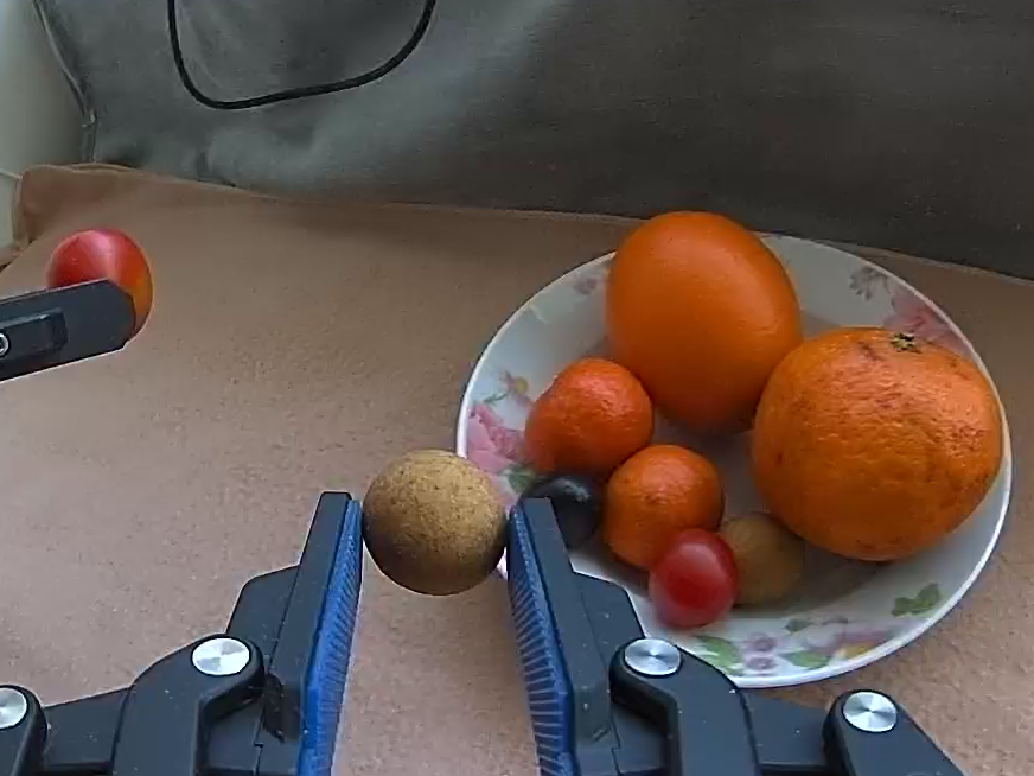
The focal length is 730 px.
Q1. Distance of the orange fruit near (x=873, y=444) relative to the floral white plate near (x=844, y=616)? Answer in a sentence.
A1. A straight line from the floral white plate near (x=844, y=616) to the orange fruit near (x=873, y=444) would be 0.052m long.

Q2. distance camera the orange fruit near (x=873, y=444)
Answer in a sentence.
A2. Measured from the camera, the orange fruit near (x=873, y=444) is 0.143m away.

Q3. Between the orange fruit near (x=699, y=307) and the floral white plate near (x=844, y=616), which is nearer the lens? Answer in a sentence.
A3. In the comparison between the floral white plate near (x=844, y=616) and the orange fruit near (x=699, y=307), the closer to the camera is the floral white plate.

